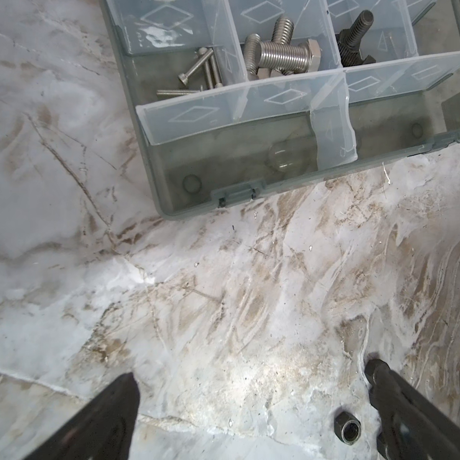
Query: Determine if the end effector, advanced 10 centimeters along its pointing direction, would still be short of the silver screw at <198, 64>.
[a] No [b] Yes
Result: b
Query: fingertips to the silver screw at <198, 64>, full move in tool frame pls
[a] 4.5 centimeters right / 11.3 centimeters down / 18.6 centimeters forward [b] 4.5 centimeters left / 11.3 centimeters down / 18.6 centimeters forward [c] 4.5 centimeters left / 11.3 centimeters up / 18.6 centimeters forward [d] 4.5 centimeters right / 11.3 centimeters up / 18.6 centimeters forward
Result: c
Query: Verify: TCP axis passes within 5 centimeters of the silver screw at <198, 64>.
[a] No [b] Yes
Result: a
